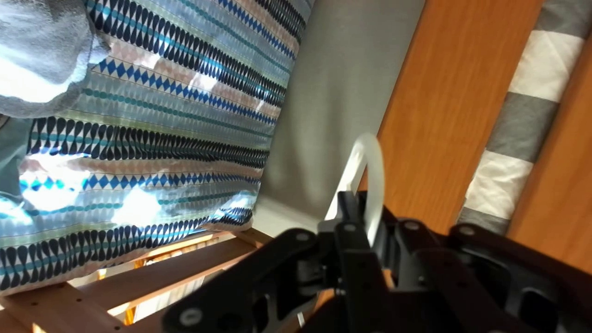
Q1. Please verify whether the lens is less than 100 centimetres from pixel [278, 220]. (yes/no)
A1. No

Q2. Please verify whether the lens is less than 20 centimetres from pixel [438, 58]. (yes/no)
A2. No

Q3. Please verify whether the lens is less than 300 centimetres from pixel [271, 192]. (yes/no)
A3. Yes

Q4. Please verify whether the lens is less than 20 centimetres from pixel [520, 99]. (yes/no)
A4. No

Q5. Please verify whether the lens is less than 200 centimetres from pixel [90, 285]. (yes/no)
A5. Yes

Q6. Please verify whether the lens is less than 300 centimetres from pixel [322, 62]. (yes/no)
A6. Yes

